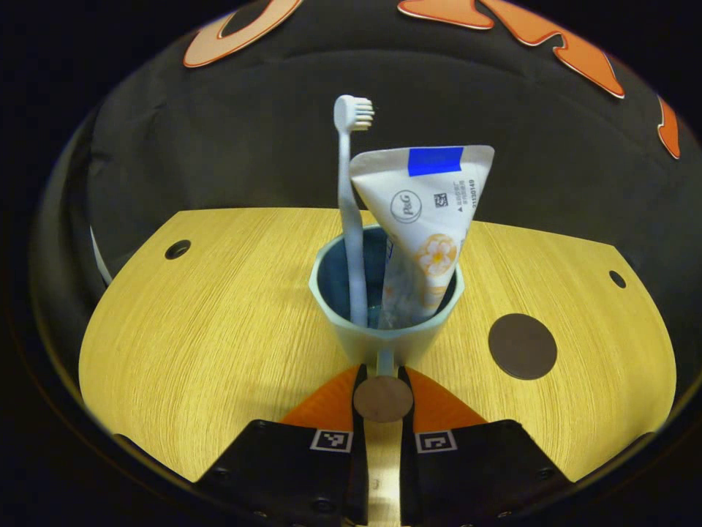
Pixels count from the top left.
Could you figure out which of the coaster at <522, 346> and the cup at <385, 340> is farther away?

coaster

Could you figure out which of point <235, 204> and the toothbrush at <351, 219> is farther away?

point <235, 204>

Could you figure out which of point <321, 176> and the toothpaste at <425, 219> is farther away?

point <321, 176>

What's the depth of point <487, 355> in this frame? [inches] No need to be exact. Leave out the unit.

7

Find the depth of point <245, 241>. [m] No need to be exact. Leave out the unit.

0.35

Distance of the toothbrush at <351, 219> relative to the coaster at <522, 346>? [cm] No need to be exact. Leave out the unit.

23

